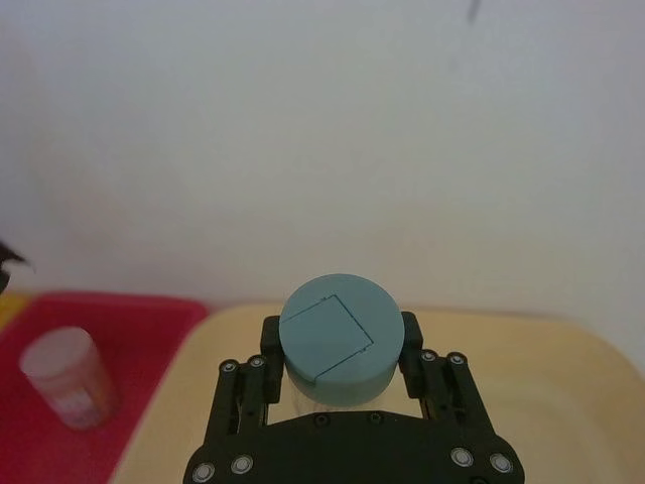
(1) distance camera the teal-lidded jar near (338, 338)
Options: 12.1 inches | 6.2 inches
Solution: 6.2 inches
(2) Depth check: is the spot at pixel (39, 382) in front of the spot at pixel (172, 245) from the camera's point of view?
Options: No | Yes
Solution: Yes
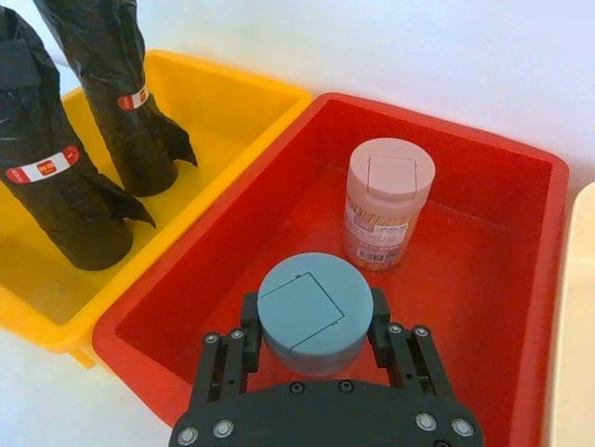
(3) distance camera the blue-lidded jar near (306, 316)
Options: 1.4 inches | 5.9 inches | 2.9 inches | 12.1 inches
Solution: 5.9 inches
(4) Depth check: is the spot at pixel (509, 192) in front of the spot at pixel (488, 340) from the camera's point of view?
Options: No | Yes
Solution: No
